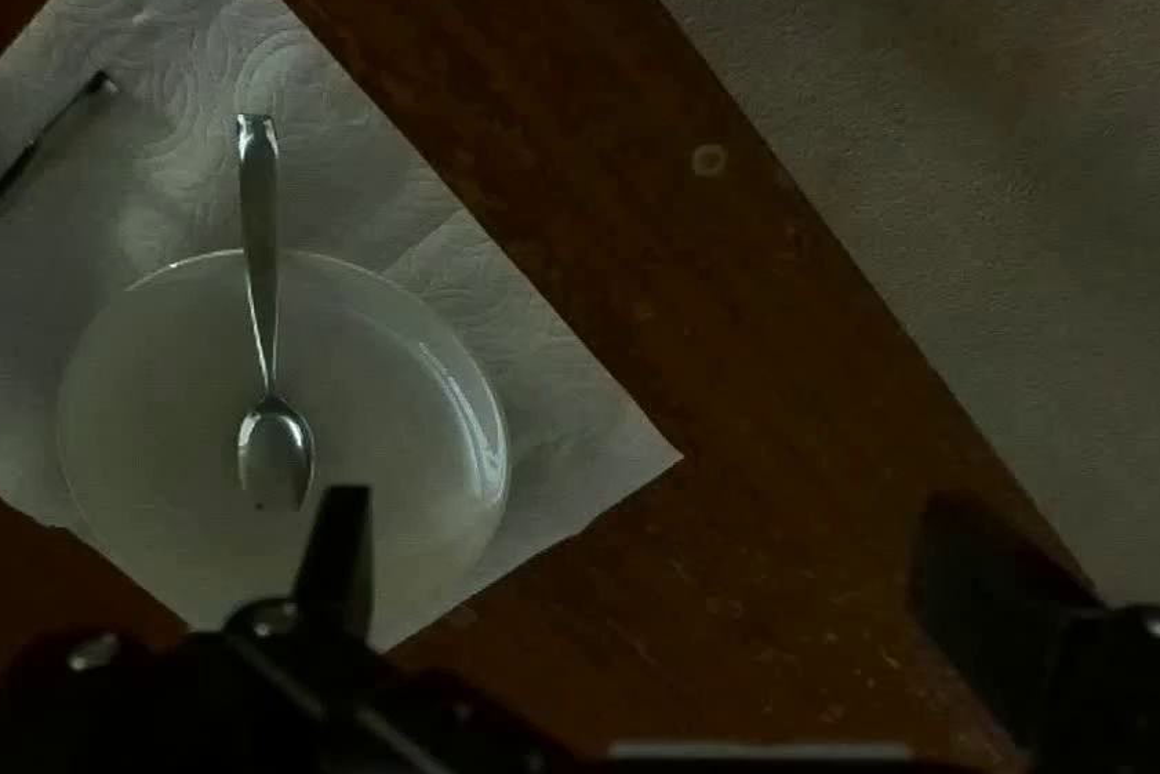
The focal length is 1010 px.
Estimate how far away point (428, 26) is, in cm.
41.4
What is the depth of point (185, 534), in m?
0.523
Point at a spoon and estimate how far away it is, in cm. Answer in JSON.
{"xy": [272, 431], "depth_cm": 48.8}
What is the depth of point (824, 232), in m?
0.454
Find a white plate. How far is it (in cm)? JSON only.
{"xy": [389, 393], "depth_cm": 47.9}
